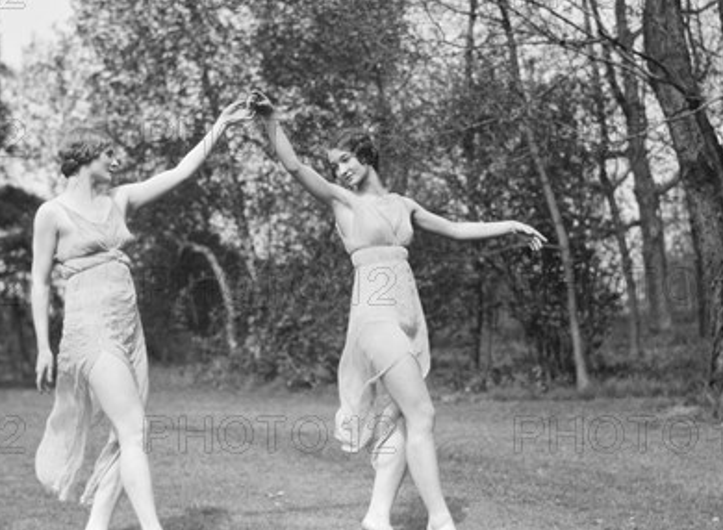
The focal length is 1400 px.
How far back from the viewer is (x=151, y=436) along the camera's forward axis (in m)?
16.6

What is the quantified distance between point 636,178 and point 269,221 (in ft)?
24.5

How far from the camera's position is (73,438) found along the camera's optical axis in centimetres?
864

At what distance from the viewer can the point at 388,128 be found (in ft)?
71.2

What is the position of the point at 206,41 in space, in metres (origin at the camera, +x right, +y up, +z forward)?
(-3.24, 4.67, 29.11)

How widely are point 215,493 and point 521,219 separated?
12.2 m

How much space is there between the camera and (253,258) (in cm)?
2869

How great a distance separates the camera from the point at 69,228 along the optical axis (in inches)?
325

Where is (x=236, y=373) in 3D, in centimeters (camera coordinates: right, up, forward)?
(-254, -220, 2845)

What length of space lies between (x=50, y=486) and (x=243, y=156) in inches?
808

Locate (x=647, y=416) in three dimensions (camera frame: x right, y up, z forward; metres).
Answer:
(3.54, -1.86, 17.45)

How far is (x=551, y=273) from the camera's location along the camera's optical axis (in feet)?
76.2

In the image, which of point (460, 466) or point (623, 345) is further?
point (623, 345)

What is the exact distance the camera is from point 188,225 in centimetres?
3171

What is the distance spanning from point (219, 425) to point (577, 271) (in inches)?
303

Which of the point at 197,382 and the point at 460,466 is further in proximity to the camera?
the point at 197,382

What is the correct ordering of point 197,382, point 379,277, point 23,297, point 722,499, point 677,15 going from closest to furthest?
point 379,277
point 722,499
point 677,15
point 197,382
point 23,297

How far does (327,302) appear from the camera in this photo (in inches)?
1043

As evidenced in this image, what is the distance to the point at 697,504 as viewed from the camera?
10.8 m

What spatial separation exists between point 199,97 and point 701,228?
1467 cm

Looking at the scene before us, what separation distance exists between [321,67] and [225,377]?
6921 mm

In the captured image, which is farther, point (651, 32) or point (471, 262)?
point (471, 262)

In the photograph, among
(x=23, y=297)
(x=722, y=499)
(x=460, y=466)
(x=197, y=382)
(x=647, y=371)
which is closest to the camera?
(x=722, y=499)
